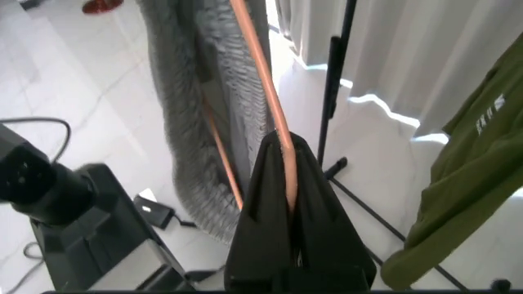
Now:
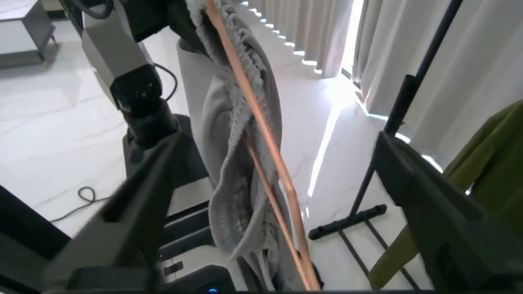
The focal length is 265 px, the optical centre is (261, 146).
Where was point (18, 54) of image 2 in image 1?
out of view
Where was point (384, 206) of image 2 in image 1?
[344, 159]
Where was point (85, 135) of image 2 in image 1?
hidden
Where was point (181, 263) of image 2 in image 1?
out of view
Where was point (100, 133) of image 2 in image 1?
hidden
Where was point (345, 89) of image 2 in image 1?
[277, 46]
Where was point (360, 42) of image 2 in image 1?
out of view
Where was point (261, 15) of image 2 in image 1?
out of view
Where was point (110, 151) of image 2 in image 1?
hidden
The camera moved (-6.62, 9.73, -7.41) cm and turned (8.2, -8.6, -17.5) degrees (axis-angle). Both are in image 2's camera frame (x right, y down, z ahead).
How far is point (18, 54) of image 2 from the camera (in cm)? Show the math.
Match in image 1: out of view, so can't triangulate
Depth ≈ 229.5 cm
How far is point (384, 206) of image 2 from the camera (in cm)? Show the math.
Match in image 1: (344, 159)
Lens distortion: small
With the camera's turn undone = (344, 159) rotated by (-8.2, 8.6, 17.5) degrees = (378, 232)
Parallax in y = 232 − 206 = 26 px
Pixels from centre = 232 − 146 = 86 px
Depth = (focal length × move down − pixels from centre × move ahead) / parallax = (265 × 9.73 − 86 × (-7.41)) / 26 = (2578.45 − (-637.26)) / 26 = 3215.71 / 26 = 123.7 cm
